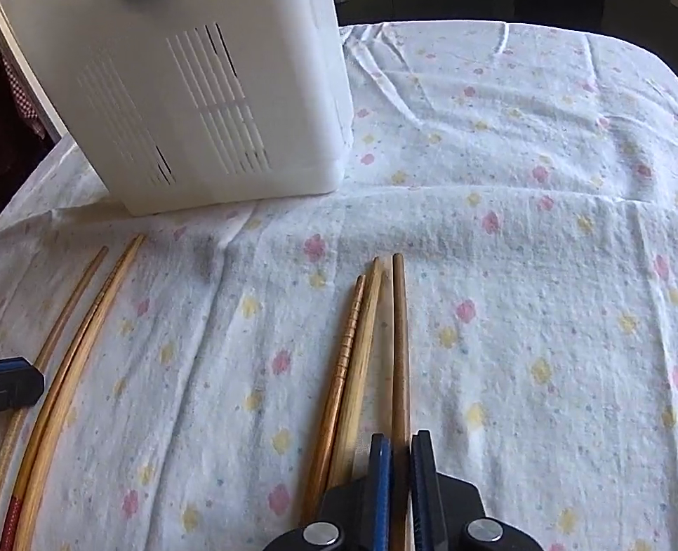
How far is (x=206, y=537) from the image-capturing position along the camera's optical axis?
0.390 feet

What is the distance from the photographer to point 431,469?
0.304ft

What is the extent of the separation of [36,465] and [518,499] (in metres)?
0.197

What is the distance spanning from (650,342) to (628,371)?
1.7 centimetres

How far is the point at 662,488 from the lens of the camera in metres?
0.094

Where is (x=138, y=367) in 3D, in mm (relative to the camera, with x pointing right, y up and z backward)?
(-87, -36, -169)

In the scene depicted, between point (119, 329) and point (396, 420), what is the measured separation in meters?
0.137

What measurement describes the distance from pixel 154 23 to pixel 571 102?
23.1 centimetres

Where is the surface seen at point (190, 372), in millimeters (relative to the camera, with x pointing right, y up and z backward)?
(-59, -36, -161)

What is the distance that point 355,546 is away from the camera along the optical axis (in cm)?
6.9

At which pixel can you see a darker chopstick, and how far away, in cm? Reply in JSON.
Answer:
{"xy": [399, 318], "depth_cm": 15.2}

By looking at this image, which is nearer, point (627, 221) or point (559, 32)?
point (627, 221)

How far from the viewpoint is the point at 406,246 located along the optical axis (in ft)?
0.568

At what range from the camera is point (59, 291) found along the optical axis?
21.8 cm

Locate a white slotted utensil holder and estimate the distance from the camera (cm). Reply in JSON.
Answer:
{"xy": [201, 93], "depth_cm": 16.6}

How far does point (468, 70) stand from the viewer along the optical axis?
0.890ft

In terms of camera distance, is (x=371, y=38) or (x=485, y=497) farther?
(x=371, y=38)

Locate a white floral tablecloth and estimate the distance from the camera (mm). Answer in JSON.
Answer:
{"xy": [608, 339], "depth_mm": 131}

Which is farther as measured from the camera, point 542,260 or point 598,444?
point 542,260

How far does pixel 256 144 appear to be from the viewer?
0.611ft
